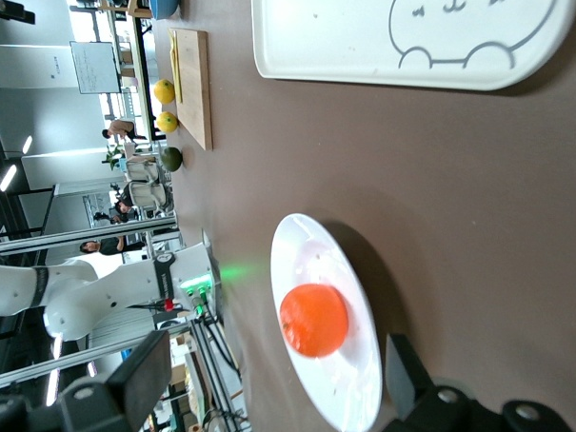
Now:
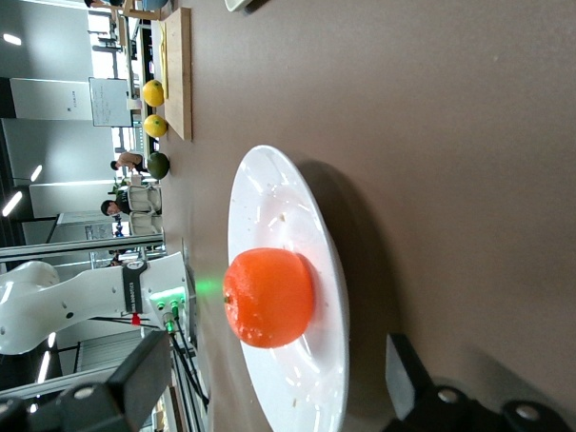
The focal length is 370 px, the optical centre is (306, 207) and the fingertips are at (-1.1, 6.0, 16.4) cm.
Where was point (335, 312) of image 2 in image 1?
[366, 333]
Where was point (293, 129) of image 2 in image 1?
[322, 193]
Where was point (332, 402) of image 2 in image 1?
[368, 394]
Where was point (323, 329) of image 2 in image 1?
[356, 343]
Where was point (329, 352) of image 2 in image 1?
[363, 359]
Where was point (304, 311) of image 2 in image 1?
[341, 330]
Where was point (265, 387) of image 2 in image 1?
[310, 381]
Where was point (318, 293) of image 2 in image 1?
[351, 318]
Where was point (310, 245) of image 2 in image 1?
[343, 282]
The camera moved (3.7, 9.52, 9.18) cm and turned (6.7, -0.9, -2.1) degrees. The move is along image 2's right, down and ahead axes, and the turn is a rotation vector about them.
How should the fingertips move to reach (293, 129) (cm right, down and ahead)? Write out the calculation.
Match in image 1: (322, 193)
Lens distortion: small
Without the rotation = (322, 193) rotated by (-6.7, 0.9, 2.1) degrees = (328, 237)
Parallax in y = 237 - 129 = 108 px
Pixels from centre = 237 - 207 = 30 px
Depth = (focal length * move down - pixels from centre * move ahead) / parallax = (370 * 9.52 - 30 * 9.18) / 108 = (3522.4 - 275.4) / 108 = 3247 / 108 = 30.1 cm
Right of the camera = (x - centre x) * depth / focal length = (293 - 306) * 30.1 / 370 = -1.1 cm
Down from the camera = (y - centre y) * depth / focal length = (129 - 207) * 30.1 / 370 = -6.3 cm
Offset = (right, down, depth) - fingertips = (-1.1, -6.3, 30.1) - (-1.1, 6.0, 16.4) = (0.0, -12.3, 13.7) cm
Between the fingers? no
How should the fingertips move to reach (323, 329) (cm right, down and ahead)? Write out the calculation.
Match in image 1: (356, 343)
Lens distortion: small
Without the rotation = (356, 343) rotated by (-6.7, 0.9, 2.1) degrees = (359, 397)
Parallax in y = 397 - 329 = 68 px
Pixels from centre = 397 - 207 = 190 px
Depth = (focal length * move down - pixels from centre * move ahead) / parallax = (370 * 9.52 - 190 * 9.18) / 68 = (3522.4 - 1744.2) / 68 = 1778.2 / 68 = 26.2 cm
Right of the camera = (x - centre x) * depth / focal length = (323 - 306) * 26.2 / 370 = 1.2 cm
Down from the camera = (y - centre y) * depth / focal length = (329 - 207) * 26.2 / 370 = 8.6 cm
Offset = (right, down, depth) - fingertips = (1.2, 8.6, 26.2) - (-1.1, 6.0, 16.4) = (2.3, 2.6, 9.8) cm
Between the fingers? no
